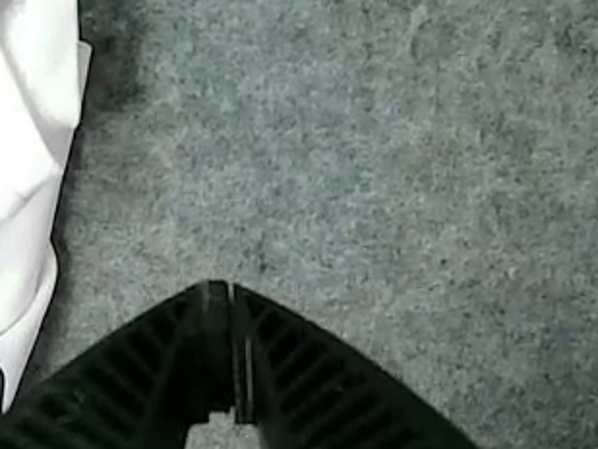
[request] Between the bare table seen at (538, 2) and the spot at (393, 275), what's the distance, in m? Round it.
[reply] 0.08 m
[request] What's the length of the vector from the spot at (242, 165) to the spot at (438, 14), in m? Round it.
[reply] 0.06 m
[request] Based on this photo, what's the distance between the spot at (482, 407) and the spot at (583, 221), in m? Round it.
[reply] 0.06 m
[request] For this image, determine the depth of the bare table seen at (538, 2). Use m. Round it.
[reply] 0.22 m
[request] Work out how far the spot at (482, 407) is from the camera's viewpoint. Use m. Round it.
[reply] 0.25 m
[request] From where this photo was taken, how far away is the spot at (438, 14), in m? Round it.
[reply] 0.22 m
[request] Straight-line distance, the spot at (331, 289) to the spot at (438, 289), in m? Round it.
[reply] 0.03 m
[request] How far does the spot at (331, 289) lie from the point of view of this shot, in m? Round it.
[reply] 0.24 m
